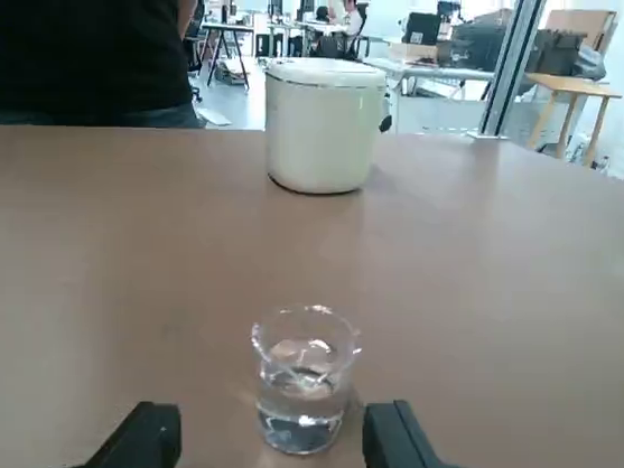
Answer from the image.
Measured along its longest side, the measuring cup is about 7.3 centimeters.
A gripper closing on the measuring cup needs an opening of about 4.4 centimeters.
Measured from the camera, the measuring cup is 19.6 centimeters away.
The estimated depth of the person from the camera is 65.2 centimeters.
